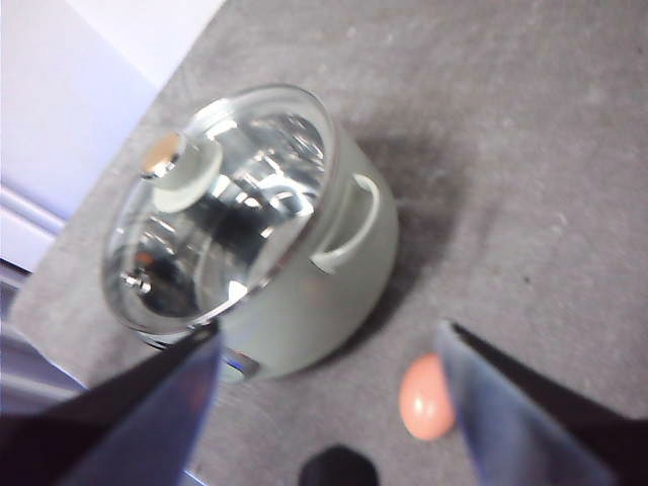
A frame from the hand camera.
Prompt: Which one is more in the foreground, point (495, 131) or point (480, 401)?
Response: point (480, 401)

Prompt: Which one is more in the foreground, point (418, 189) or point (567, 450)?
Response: point (567, 450)

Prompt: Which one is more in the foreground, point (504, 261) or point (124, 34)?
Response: point (504, 261)

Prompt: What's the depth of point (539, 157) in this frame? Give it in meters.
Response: 0.398

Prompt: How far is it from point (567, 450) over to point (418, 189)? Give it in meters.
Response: 0.386

